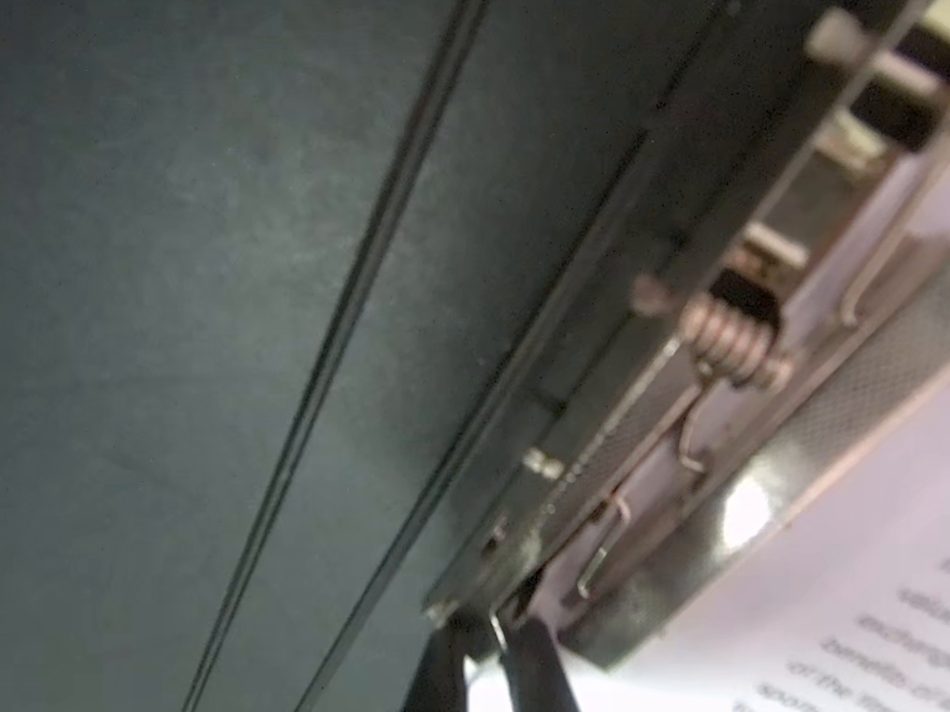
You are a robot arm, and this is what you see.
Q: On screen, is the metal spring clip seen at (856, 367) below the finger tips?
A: No.
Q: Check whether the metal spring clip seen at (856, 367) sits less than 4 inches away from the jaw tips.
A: Yes.
